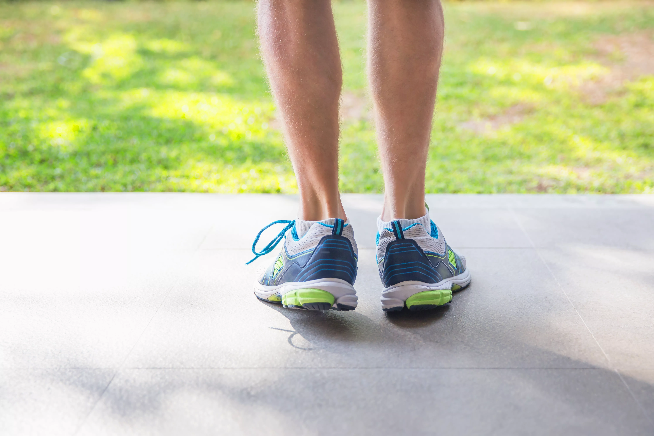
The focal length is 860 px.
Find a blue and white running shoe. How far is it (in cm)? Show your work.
Location: (310, 266)
Opposite edges: (254, 283), (356, 253)
Size in the image = √((356 - 254)² + (283 - 253)²) = 106 px
True size ≈ 15.5 cm
Distance = focal length × true size / size in the image = 860 × 15.5 / 106 = 125.8 cm
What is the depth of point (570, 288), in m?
1.342
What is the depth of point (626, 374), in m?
1.116
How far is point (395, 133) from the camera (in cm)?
126.4
